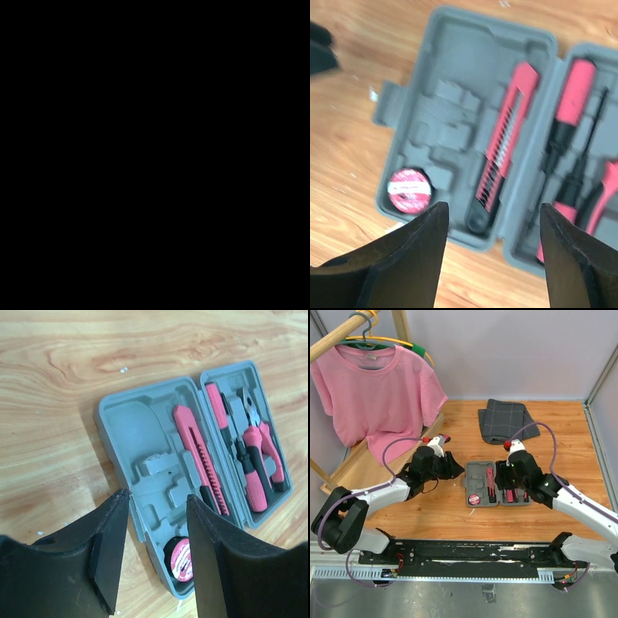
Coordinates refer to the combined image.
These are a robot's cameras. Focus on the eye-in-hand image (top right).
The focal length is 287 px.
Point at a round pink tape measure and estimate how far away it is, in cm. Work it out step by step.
Pixel: (410, 189)
Opposite edges: (391, 201), (428, 182)
Size in the image = sqrt((428 - 391)^2 + (201 - 182)^2) = 42 px
Actual size: about 4.1 cm
Depth = focal length * actual size / size in the image = 287 * 4.1 / 42 = 28.0 cm
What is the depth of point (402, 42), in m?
0.289
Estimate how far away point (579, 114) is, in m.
0.245
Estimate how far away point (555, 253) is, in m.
0.108
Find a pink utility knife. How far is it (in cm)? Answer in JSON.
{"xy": [504, 142], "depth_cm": 25.9}
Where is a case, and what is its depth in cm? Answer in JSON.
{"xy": [493, 208], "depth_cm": 25.8}
